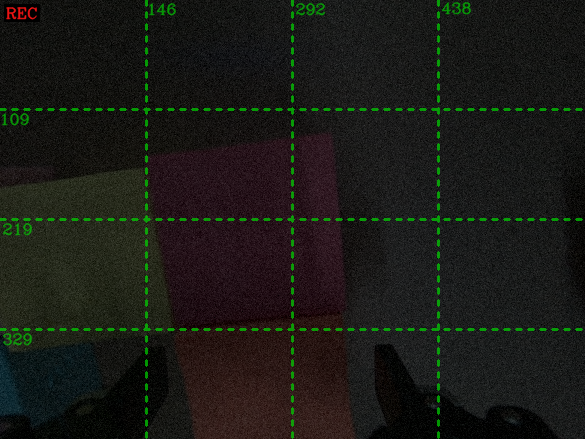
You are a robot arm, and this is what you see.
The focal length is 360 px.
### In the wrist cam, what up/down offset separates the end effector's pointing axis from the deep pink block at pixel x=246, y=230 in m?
0.062 up

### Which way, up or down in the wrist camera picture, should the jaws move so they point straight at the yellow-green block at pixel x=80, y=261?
up

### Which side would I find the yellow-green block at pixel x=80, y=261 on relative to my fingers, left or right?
left

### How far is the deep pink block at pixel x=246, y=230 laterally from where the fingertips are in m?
0.005 left

